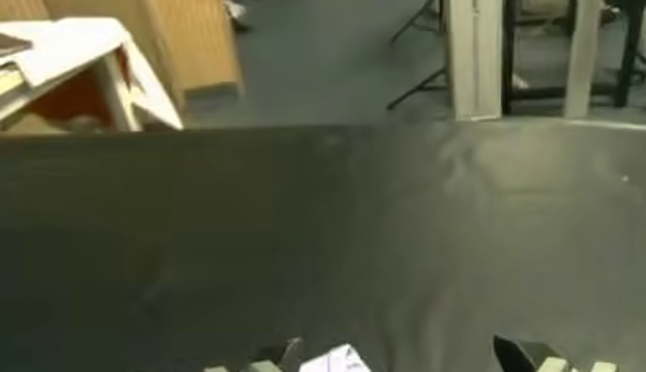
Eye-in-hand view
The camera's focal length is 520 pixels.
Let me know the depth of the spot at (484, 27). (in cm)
115.1 cm
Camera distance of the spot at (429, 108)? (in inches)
94.2 in
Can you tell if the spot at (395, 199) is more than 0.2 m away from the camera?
yes
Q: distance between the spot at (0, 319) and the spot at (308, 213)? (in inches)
9.7 in
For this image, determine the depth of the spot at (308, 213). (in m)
0.452 m
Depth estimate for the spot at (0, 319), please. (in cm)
40.3 cm
